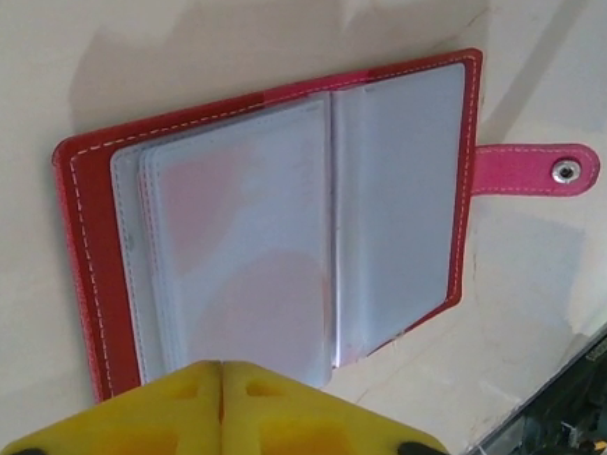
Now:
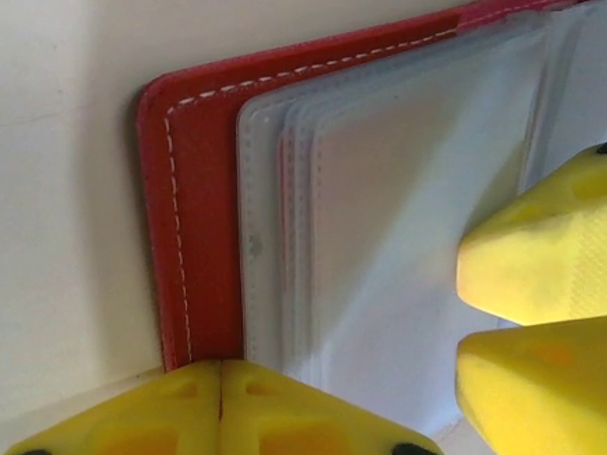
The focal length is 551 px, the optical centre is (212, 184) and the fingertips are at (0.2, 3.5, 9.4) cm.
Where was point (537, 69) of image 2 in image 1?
[324, 126]
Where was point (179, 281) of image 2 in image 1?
[88, 271]
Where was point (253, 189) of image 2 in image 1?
[123, 205]
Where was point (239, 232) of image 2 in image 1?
[119, 234]
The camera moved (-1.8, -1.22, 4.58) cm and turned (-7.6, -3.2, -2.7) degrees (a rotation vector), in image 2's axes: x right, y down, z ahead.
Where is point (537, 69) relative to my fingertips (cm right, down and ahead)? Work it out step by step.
Match in image 1: (324, 126)
Lens distortion: small
With the camera's turn undone = (324, 126) rotated by (7.6, 3.2, 2.7) degrees = (364, 56)
Shift in x = 364 - 537 = -173 px
Pixels from centre = 364 - 212 = 152 px
Depth = (focal length · move right - pixels from centre · move ahead) / shift = (551 · (-1.8) - 152 · 4.58) / (-173) = (-991.8 - 696.16) / (-173) = -1687.96 / (-173) = 9.8 cm
Right of the camera = (x - centre x) · depth / focal length = (537 - 212) · 9.8 / 551 = 5.8 cm
Down from the camera = (y - centre y) · depth / focal length = (69 - 184) · 9.8 / 551 = -2.0 cm
Offset = (right, down, depth) - fingertips = (5.8, -2.0, 9.8) - (0.2, 3.5, 9.4) = (5.6, -5.5, 0.4) cm
If I closed now, would that point be between the fingertips? no
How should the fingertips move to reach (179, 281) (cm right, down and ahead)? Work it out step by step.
Match in image 1: (88, 271)
Lens distortion: small
With the camera's turn undone = (88, 271) rotated by (7.6, 3.2, 2.7) degrees = (119, 192)
Shift in y = 192 - 281 = -89 px
Pixels from centre = 192 - 184 = 8 px
Depth = (focal length · move down - pixels from centre · move ahead) / shift = (551 · (-1.22) - 8 · 4.58) / (-89) = (-672.22 - 36.64) / (-89) = -708.86 / (-89) = 8.0 cm
Right of the camera = (x - centre x) · depth / focal length = (179 - 212) · 8.0 / 551 = -0.5 cm
Down from the camera = (y - centre y) · depth / focal length = (281 - 184) · 8.0 / 551 = 1.4 cm
Offset = (right, down, depth) - fingertips = (-0.5, 1.4, 8.0) - (0.2, 3.5, 9.4) = (-0.7, -2.1, -1.4) cm
If I closed now, would that point be between the fingertips? no
